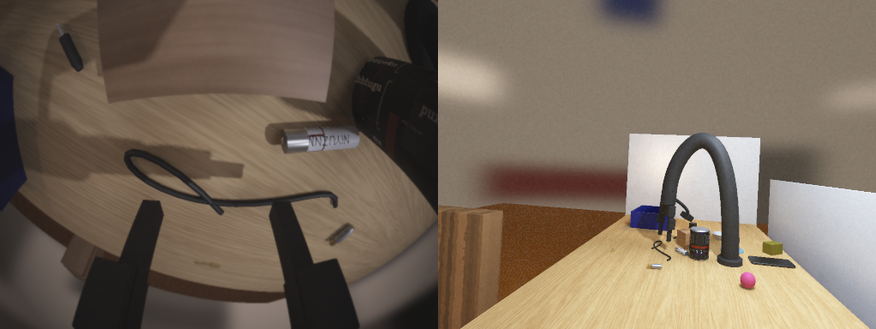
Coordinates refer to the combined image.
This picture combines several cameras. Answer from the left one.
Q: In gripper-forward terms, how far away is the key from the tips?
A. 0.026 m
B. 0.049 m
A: B.
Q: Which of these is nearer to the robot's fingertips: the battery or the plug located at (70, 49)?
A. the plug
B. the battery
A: B.
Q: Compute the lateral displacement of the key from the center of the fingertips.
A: Left: 0.011 m.
